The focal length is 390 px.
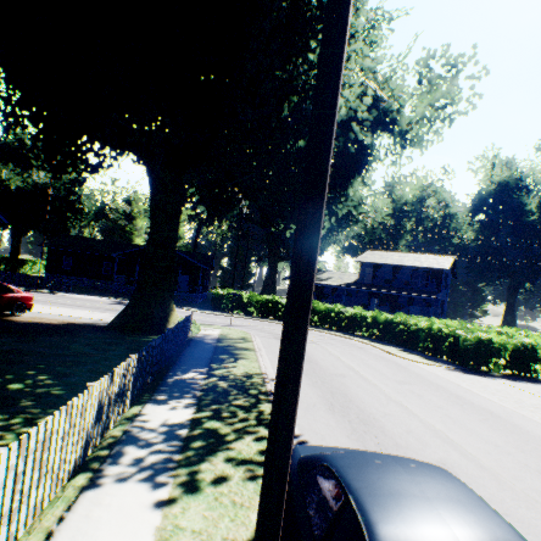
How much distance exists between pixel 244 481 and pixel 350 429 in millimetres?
4203

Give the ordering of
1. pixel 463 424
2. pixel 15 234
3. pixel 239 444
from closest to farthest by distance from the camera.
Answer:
pixel 239 444 → pixel 463 424 → pixel 15 234

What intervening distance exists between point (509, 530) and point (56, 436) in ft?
16.6

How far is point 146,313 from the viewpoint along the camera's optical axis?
2004 centimetres

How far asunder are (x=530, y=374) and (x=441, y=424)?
15976 millimetres

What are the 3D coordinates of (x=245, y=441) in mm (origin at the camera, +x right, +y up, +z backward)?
(-501, -3449, -7643)

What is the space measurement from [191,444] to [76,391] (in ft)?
13.6

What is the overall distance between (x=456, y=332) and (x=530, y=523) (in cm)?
1812

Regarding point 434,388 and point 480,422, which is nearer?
point 480,422

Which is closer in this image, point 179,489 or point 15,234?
point 179,489

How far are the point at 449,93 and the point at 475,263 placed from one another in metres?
64.7

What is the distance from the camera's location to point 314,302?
3730cm

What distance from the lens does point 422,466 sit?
12.9 ft

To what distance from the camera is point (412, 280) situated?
157 ft

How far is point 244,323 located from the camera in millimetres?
31083

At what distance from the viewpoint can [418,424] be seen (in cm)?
1051

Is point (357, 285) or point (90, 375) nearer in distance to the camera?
point (90, 375)

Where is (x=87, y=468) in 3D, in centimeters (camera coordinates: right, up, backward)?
(-281, -306, -587)

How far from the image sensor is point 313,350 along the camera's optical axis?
21.7 meters

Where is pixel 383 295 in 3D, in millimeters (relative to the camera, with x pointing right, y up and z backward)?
(14329, -3350, -49314)

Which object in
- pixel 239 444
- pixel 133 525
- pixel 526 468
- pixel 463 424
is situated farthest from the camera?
pixel 463 424

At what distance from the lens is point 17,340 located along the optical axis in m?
14.5

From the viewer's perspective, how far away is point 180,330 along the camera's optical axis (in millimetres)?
16702
